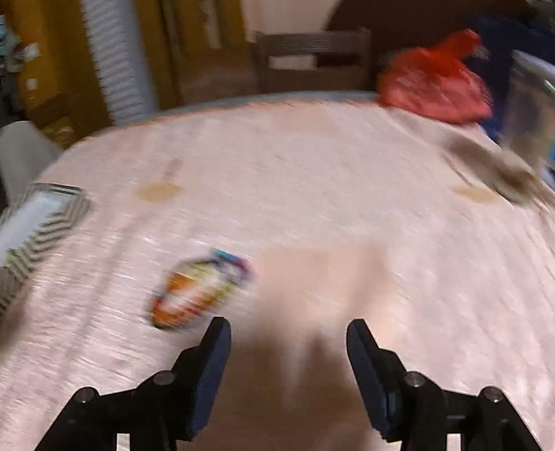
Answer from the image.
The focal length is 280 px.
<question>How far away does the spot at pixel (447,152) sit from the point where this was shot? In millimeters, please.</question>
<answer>About 340 millimeters.</answer>
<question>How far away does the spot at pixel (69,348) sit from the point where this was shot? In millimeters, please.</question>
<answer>About 172 millimeters.</answer>
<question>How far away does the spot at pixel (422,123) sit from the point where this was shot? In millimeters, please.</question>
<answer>About 405 millimeters.</answer>
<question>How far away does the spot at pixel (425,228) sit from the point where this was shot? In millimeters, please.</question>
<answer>About 233 millimeters.</answer>
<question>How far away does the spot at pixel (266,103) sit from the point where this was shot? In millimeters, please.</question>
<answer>About 561 millimeters.</answer>
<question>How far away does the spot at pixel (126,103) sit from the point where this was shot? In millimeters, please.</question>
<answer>About 1079 millimeters.</answer>
